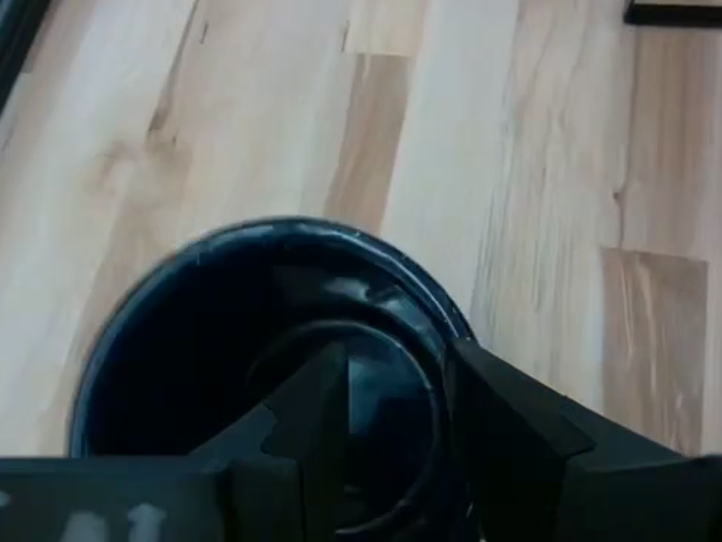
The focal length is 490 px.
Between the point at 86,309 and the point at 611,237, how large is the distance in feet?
0.780

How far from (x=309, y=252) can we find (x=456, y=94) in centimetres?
14.2

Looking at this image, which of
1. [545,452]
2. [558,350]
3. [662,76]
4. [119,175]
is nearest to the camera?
[545,452]

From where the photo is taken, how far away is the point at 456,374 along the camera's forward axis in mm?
97

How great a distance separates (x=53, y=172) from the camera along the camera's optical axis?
25.2cm

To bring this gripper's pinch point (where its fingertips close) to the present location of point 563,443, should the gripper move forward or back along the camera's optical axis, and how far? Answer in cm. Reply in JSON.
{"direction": "back", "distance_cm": 4.8}

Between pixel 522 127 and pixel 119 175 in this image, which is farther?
pixel 119 175

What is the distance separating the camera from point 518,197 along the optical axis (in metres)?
0.214

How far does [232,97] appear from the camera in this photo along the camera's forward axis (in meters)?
0.251

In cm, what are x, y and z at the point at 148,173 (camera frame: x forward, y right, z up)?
(24.4, -10.8, 4.9)

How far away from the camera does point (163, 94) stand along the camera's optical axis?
25.7 centimetres

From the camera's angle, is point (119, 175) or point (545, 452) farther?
point (119, 175)

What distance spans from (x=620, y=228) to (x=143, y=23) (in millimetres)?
271

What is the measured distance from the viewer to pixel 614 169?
21.2 cm

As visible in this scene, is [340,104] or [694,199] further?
[340,104]

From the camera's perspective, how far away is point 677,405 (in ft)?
0.600

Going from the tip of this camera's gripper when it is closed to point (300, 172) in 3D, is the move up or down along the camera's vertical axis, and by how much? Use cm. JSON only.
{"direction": "up", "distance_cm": 6.7}

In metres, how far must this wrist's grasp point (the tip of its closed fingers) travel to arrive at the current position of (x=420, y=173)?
0.133

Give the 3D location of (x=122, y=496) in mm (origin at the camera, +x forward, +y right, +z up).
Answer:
(36, -18, -17)

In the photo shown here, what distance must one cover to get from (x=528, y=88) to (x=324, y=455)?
8.28 inches

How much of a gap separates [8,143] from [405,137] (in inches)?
8.56

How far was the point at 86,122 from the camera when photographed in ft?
0.848

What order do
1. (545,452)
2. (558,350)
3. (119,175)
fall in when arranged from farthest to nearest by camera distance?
(119,175) > (558,350) > (545,452)

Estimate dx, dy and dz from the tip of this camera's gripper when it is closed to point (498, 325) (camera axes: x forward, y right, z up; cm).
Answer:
(9.1, 4.9, -0.2)

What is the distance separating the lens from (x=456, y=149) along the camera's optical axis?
22.5cm

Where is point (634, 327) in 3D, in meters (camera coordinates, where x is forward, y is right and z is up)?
(0.193, 0.107, -0.022)

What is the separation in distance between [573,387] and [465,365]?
0.120m
